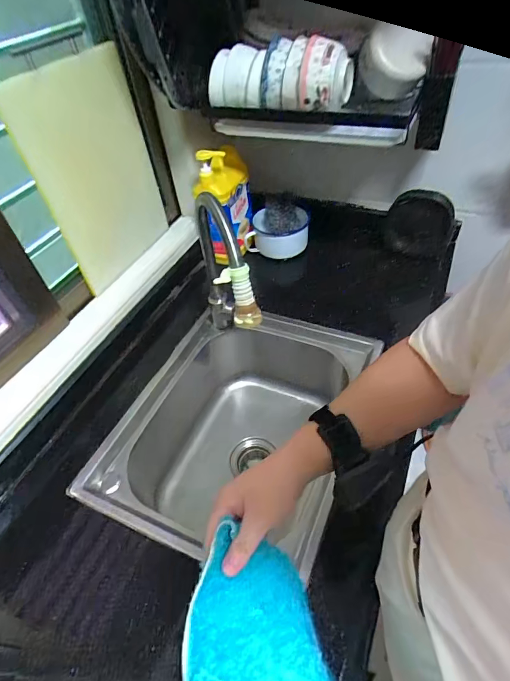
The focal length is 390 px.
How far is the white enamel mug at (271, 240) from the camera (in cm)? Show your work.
Edges: (246, 235), (308, 235)
Real span ≈ 16.9 cm
Span in the image = 308 − 246 = 62 px
Depth = focal length × real span / span in the image = 390 × 16.9 / 62 = 106.3 cm
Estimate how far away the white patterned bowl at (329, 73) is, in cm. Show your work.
Edges: (323, 36), (323, 110)
Real span ≈ 12.8 cm
Span in the image = 110 − 36 = 74 px
Depth = focal length × real span / span in the image = 390 × 12.8 / 74 = 67.5 cm
